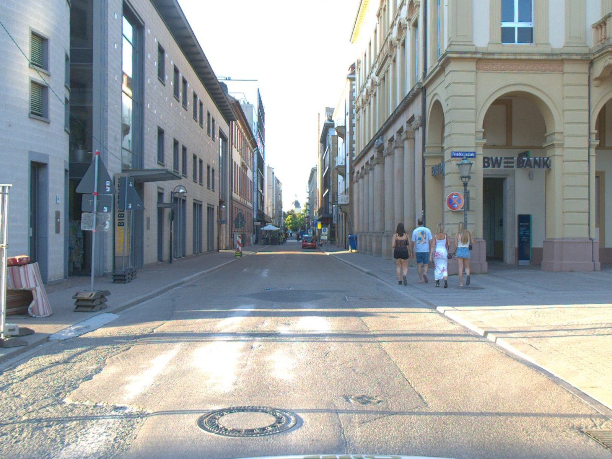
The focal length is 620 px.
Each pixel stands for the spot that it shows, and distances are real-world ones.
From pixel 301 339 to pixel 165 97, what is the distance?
75.6 feet

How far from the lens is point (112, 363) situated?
712 centimetres

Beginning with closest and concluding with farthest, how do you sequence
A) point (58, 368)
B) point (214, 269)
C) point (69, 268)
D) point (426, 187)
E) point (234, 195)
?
point (58, 368) < point (69, 268) < point (426, 187) < point (214, 269) < point (234, 195)

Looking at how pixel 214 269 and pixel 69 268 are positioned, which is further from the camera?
pixel 214 269

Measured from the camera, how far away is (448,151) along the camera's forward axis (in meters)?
21.1

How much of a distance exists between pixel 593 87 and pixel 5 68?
1810cm

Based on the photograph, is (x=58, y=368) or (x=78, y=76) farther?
(x=78, y=76)

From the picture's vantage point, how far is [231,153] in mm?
58819

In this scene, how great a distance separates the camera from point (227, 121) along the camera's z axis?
5747 cm

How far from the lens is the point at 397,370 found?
6.72m

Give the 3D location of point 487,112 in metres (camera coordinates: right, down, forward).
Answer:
(7.44, -4.56, 25.12)

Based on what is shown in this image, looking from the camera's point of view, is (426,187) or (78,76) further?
(426,187)

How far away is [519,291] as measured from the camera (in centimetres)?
1496

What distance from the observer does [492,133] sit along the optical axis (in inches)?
988

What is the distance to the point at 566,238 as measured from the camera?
20.8 m

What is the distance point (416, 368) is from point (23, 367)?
451cm

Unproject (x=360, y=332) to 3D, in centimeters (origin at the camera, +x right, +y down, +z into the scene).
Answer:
(80, 145, 917)

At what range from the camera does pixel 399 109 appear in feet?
95.0

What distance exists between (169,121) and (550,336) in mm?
24931

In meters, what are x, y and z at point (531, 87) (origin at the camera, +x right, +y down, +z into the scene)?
(7.69, -4.63, 20.88)

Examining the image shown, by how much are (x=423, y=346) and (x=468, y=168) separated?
13167 mm

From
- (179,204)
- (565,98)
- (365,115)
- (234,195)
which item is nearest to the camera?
(565,98)

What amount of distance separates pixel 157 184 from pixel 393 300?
17043 millimetres
